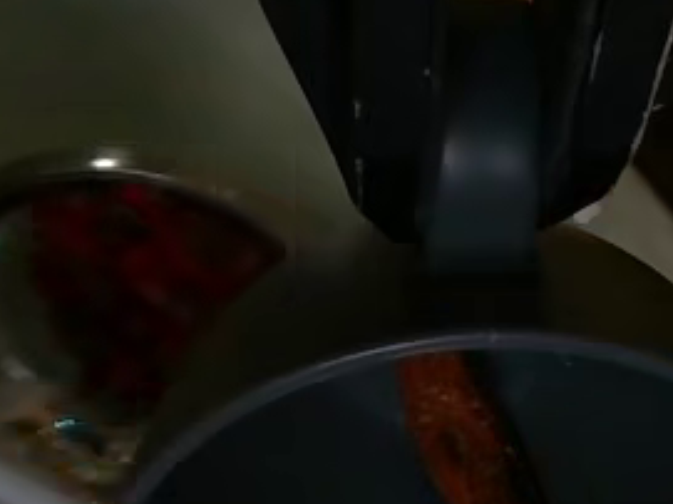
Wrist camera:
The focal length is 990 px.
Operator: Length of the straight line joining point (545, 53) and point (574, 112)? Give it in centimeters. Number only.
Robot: 0.6
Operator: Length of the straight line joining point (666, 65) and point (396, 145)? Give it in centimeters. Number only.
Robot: 2.3
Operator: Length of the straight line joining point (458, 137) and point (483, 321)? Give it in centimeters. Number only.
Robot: 1.6
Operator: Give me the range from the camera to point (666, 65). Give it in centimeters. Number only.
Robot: 7.5
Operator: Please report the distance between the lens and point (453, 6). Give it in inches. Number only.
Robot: 3.6
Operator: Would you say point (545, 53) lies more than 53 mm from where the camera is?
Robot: yes
